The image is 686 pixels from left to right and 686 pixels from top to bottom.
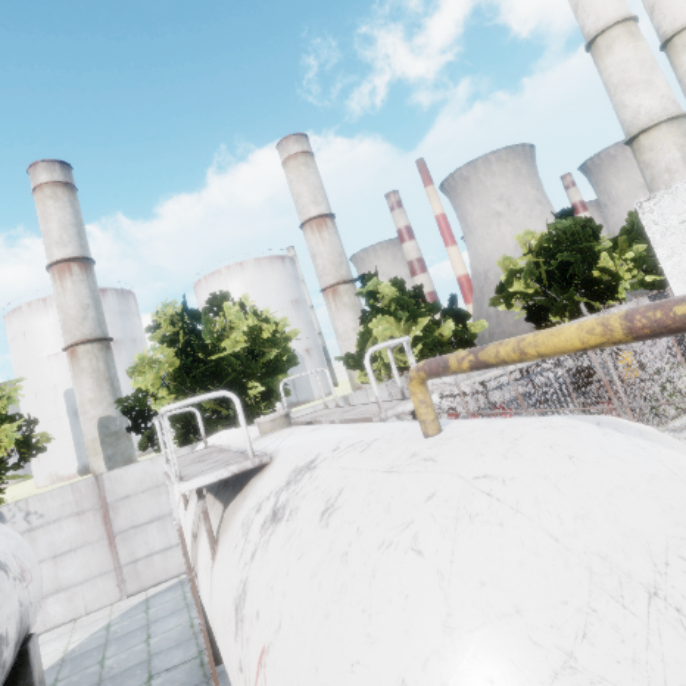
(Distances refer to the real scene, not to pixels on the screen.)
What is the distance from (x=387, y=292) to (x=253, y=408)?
27.8ft

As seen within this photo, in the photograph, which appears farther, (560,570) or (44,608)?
(44,608)

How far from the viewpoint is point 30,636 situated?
8.57 metres

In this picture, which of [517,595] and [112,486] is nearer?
[517,595]

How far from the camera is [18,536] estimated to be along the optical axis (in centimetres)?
945

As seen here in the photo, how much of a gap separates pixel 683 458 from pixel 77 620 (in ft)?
54.3

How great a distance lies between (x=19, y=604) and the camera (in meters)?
7.95

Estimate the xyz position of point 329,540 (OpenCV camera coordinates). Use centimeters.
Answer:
(-10, 113, 286)

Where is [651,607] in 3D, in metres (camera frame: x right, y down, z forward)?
(1.11, 0.95, 1.93)

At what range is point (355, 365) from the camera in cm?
2408

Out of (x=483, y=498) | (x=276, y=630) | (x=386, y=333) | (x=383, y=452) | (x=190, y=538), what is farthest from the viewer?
(x=386, y=333)

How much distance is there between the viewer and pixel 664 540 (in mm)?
2106

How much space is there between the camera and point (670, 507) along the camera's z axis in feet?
7.35

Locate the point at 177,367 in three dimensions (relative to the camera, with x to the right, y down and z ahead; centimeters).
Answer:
(-683, 95, 1881)

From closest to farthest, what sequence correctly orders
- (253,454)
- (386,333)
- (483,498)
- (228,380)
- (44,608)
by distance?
1. (483,498)
2. (253,454)
3. (44,608)
4. (228,380)
5. (386,333)

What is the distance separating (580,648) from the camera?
6.13ft

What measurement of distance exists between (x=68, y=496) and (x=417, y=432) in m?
14.9

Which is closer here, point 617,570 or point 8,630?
point 617,570

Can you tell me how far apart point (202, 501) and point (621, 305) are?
25.9m

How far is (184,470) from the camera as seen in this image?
19.8 ft

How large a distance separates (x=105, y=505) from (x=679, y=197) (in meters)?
24.5

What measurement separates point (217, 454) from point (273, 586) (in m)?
3.94

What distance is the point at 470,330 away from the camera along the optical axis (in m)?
21.6
